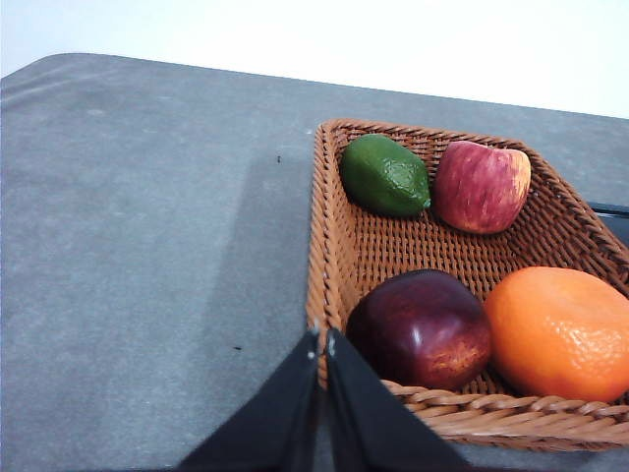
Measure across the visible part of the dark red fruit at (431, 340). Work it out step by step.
Actual size: about 5.9 cm
Edges: (383, 282), (466, 383)
Size in pixels = sqrt((466 - 383)^2 + (383 - 282)^2) = 131 px
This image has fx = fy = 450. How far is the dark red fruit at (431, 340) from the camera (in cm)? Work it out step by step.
Distance from the camera = focal length * actual size / size in pixels = 450 * 5.9 / 131 = 20.3 cm
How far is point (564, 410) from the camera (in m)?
0.174
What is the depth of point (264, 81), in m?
0.670
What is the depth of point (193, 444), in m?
0.210
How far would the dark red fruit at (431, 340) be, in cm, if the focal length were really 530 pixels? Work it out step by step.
Distance from the camera = focal length * actual size / size in pixels = 530 * 5.9 / 131 = 23.9 cm
